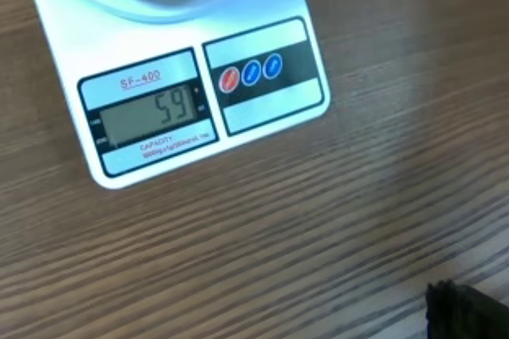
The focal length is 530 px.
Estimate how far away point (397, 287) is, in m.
0.342
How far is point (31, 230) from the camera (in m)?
0.283
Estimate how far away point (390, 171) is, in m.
0.349
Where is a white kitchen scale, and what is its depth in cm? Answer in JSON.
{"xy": [185, 87], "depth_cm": 29.5}
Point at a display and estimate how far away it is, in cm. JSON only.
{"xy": [159, 111], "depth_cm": 29.2}
